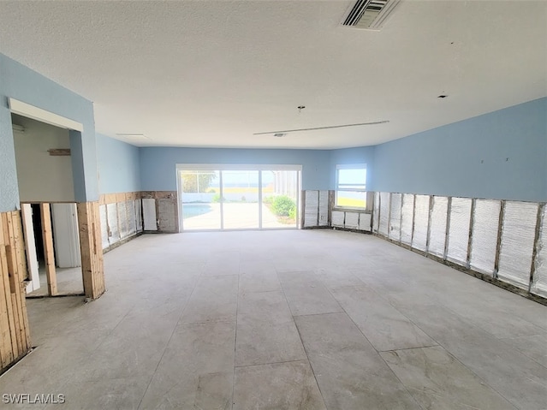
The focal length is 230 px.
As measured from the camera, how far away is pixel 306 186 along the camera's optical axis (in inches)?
307

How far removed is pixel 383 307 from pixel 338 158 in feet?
18.2

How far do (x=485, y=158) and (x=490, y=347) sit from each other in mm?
2978

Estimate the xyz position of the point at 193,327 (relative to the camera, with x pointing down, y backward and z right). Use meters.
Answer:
(1.37, -2.55, -0.89)

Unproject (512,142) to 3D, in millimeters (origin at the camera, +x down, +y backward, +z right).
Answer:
(-919, -3369, 3515)

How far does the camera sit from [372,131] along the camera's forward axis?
196 inches

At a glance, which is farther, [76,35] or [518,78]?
[518,78]

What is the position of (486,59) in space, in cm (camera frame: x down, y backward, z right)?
(-131, -206, 192)

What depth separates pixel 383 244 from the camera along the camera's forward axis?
6002 millimetres

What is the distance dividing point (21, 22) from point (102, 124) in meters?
3.09

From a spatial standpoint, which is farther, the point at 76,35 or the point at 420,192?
the point at 420,192

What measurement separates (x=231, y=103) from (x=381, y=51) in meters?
1.93

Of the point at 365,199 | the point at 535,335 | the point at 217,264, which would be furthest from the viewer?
the point at 365,199

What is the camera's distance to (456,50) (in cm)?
193

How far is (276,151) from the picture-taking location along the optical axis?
756cm

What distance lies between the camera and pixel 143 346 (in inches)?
88.9

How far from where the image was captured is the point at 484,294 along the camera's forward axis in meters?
3.34

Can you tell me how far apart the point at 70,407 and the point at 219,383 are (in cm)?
105

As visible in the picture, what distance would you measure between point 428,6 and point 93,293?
14.9ft

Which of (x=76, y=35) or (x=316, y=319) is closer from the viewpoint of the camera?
(x=76, y=35)

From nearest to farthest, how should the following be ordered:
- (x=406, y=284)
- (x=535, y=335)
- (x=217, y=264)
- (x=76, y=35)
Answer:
1. (x=76, y=35)
2. (x=535, y=335)
3. (x=406, y=284)
4. (x=217, y=264)

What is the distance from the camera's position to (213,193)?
751 cm

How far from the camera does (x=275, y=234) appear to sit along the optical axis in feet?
23.6
